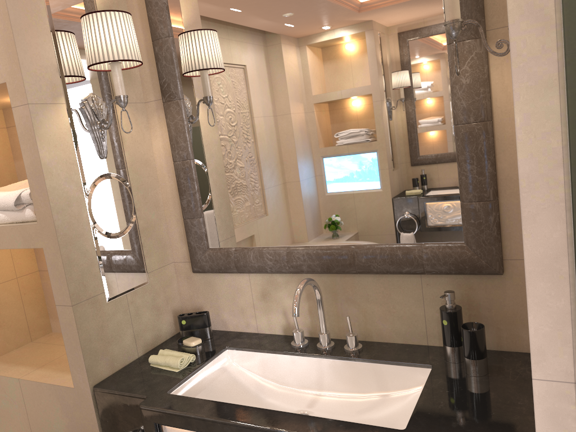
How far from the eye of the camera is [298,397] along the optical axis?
1.63m

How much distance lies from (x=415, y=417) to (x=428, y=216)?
0.57 metres

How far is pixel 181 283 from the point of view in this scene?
6.67ft

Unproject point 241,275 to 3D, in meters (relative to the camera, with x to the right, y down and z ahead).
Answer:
(-0.18, 0.23, 1.89)

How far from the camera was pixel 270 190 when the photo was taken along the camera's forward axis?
1729 millimetres

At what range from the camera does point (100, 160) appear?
172 centimetres

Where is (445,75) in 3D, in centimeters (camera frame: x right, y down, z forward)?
(44, -39, 140)

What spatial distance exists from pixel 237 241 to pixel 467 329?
2.78ft

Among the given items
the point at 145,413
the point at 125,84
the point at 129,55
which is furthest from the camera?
the point at 125,84

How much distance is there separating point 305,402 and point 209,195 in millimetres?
800

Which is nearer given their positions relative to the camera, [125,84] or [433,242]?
[433,242]

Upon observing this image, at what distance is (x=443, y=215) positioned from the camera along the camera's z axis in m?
1.48

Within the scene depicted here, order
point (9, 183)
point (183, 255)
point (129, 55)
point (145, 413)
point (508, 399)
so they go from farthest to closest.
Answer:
point (9, 183)
point (183, 255)
point (129, 55)
point (145, 413)
point (508, 399)

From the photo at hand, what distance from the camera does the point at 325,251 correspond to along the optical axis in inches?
65.4

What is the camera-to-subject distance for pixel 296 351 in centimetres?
169

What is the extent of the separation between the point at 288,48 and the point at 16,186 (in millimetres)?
1124

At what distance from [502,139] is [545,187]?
751 mm

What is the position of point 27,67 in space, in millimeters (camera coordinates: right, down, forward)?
(-784, -446, 1501)

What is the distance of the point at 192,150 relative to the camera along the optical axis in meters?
1.85

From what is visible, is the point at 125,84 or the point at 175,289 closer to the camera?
the point at 125,84

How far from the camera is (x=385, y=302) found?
1.64m

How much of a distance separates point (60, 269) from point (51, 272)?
49 millimetres

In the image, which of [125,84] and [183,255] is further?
[183,255]
